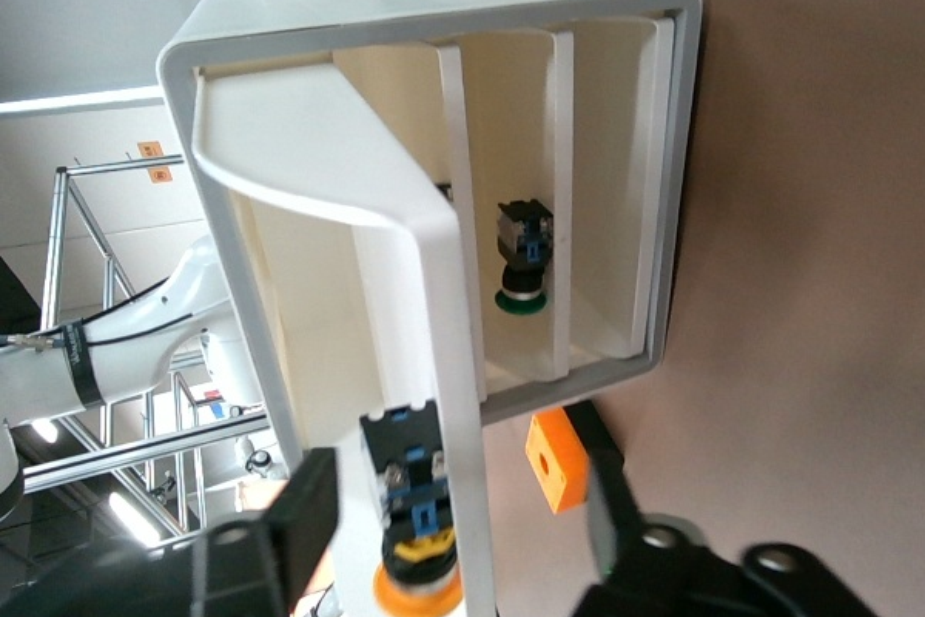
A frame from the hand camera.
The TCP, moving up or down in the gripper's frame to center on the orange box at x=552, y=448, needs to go 0.146 m down.
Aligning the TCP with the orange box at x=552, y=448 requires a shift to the right.
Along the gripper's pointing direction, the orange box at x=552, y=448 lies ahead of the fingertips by 0.403 m.
